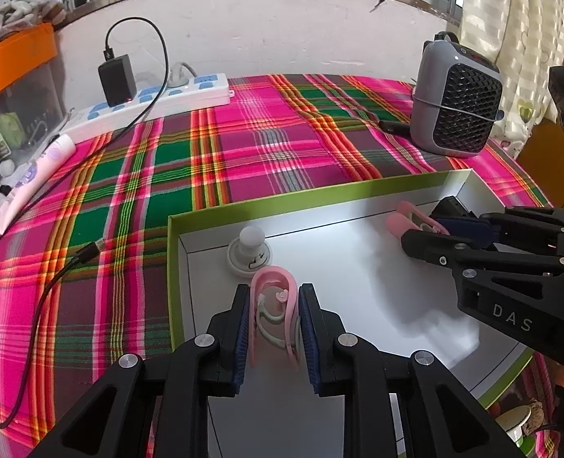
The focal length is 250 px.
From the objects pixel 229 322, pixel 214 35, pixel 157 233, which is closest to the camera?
pixel 229 322

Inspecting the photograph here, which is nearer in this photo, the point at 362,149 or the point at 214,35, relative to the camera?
the point at 362,149

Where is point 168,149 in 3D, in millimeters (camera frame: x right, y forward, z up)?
(-113, 224, 80)

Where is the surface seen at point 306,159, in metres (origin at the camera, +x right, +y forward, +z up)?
(0.022, 0.216, 0.061)

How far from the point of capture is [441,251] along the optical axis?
121 mm

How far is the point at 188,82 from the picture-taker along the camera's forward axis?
294 mm

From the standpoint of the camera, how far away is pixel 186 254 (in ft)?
0.482

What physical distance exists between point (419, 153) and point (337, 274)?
18.4 centimetres

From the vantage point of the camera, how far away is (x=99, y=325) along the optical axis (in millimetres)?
115

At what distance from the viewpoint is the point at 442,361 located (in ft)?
0.363

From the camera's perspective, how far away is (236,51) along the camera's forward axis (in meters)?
0.393

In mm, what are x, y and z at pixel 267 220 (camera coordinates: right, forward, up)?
(-9, 148, 5)

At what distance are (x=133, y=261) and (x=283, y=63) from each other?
1.550 ft

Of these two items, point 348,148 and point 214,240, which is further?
point 348,148

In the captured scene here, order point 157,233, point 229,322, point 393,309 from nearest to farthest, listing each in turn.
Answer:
point 229,322 < point 393,309 < point 157,233

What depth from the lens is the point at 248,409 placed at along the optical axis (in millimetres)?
97

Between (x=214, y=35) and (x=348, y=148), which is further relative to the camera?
(x=214, y=35)

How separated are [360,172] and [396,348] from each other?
5.74 inches

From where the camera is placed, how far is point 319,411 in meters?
0.097

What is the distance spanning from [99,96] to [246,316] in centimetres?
53.8

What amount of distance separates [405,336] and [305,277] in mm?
69

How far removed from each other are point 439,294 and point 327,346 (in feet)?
0.356

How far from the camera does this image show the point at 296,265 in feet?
0.488
